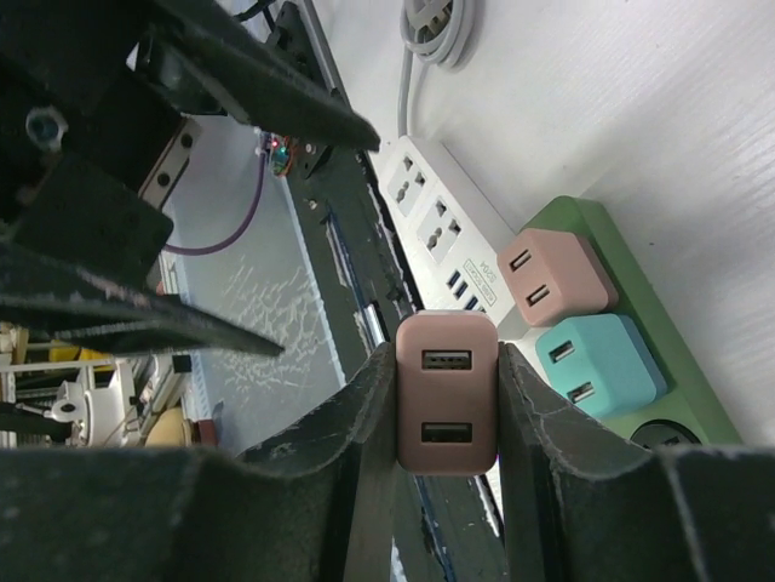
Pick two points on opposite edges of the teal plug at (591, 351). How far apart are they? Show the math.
Actual span ≈ 4.1 cm
Edge pixels: (573, 317), (624, 412)
Span in the image = √((624 − 573)² + (412 − 317)²) = 108 px
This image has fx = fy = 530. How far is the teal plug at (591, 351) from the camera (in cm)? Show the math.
Distance from the camera = focal length × actual span ÷ span in the image = 530 × 4.1 ÷ 108 = 20.1 cm
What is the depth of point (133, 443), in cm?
93.4
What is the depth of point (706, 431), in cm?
21.9
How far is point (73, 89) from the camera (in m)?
0.171
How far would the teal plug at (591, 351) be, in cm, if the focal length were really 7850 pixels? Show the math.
Distance from the camera = focal length × actual span ÷ span in the image = 7850 × 4.1 ÷ 108 = 298.0 cm
